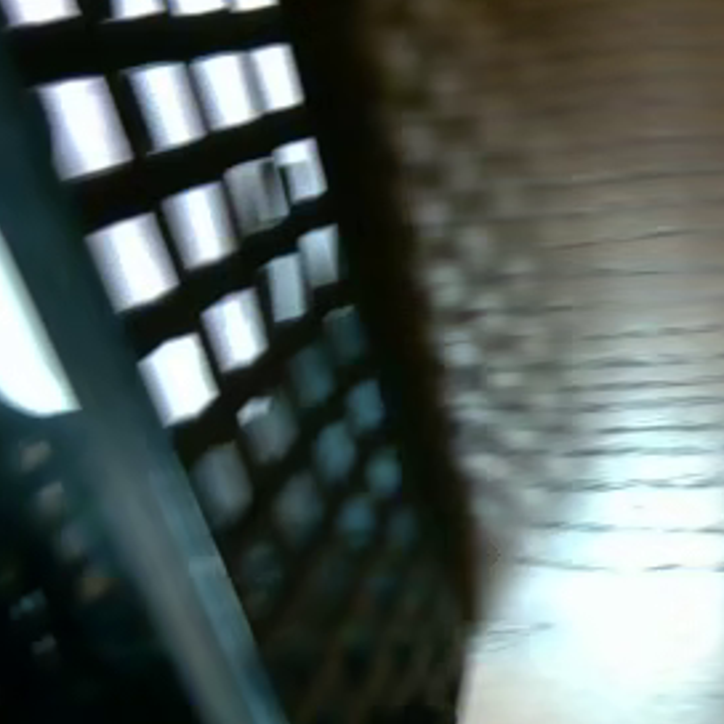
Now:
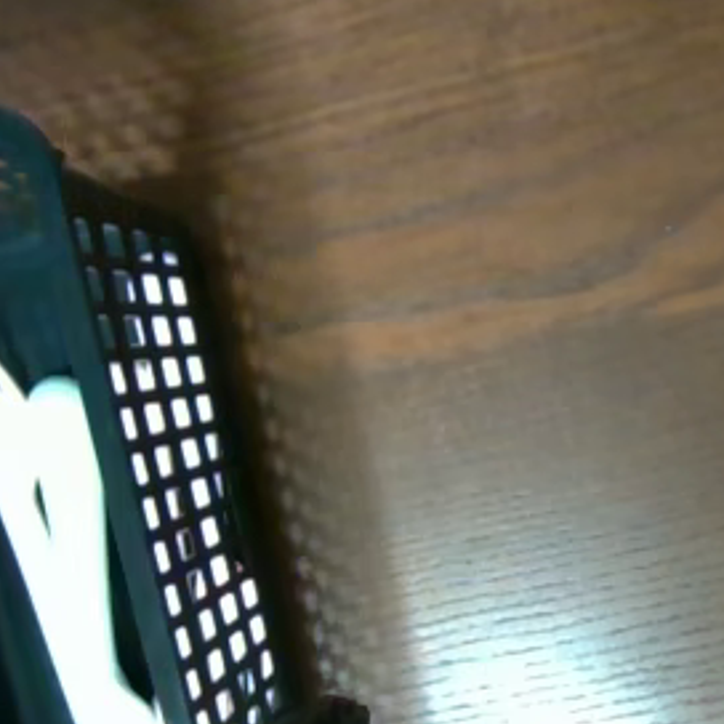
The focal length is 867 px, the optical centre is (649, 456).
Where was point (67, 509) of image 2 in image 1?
out of view
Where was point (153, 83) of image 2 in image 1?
out of view
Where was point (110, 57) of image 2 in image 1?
out of view
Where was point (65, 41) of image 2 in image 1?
out of view
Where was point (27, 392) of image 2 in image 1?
out of view
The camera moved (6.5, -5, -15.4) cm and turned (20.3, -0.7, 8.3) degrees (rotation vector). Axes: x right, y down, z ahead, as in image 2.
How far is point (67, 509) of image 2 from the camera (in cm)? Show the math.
Match in image 1: out of view, so can't triangulate
Estimated depth ≈ 28.9 cm
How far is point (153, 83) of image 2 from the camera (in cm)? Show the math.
Match in image 1: out of view, so can't triangulate
Estimated depth ≈ 28.1 cm
